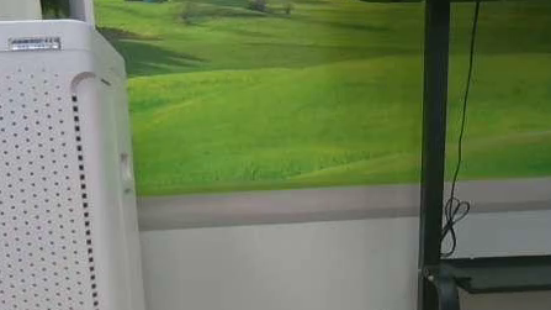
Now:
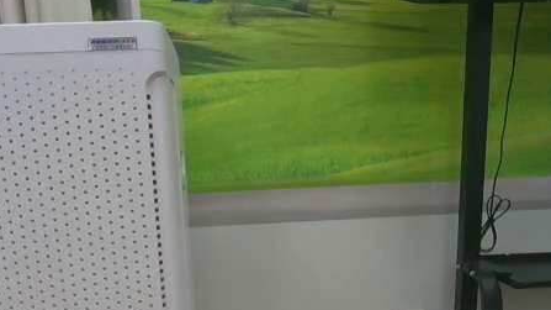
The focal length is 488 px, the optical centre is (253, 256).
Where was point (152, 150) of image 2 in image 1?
[79, 153]
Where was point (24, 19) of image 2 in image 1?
out of view
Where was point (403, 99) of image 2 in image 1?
[364, 100]
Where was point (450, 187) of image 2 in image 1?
[412, 189]
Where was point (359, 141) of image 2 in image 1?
[319, 143]
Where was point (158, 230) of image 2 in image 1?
[88, 235]
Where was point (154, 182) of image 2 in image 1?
[83, 186]
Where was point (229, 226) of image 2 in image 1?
[188, 229]
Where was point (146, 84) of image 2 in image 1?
[71, 86]
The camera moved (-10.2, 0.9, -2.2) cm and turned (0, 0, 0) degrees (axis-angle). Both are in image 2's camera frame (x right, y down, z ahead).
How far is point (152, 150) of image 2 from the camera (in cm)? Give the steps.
Match in image 1: (79, 153)
Lens distortion: small
With the camera's turn undone = (79, 153) rotated by (0, 0, 0) degrees = (79, 153)
Disparity in x = 79 − 152 = -73 px
Pixels from centre = 79 − 253 = -174 px
Depth = (focal length × move right − pixels from centre × move ahead) / disparity = (488 × (-10.2) − (-174) × (-2.2)) / (-73) = (-4977.6 − 382.8) / (-73) = -5360.4 / (-73) = 73.4 cm
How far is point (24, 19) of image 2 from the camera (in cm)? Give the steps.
Match in image 1: out of view, so can't triangulate
Depth by eye ≈ 100.3 cm
